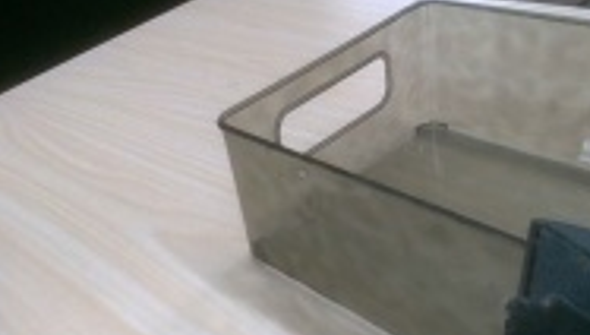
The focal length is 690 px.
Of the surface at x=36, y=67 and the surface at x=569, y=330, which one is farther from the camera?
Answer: The surface at x=36, y=67 is the farther one.
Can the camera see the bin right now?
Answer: yes
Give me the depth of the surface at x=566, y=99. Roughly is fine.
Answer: Roughly 36 cm from the viewpoint.
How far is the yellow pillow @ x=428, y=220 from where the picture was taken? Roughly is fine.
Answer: I can't spot any yellow pillow.
